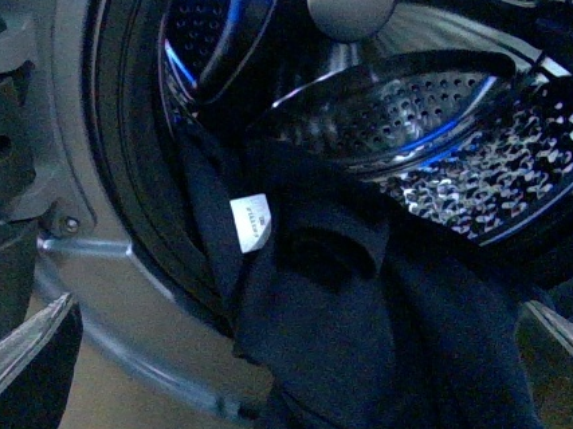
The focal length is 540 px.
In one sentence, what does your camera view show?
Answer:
A dark piece of fabric with a white tag hangs out of the open door of what looks like a washing machine or dryer with a perforated metal drum, with gripper fingertips at the lower left and right edges.
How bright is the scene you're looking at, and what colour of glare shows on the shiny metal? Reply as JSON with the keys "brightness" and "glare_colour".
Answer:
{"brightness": "dim", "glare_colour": "blue"}
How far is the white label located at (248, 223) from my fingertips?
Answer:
255 mm
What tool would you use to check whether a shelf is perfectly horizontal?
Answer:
A spirit level
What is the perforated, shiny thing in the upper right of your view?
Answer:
A metal machine drum
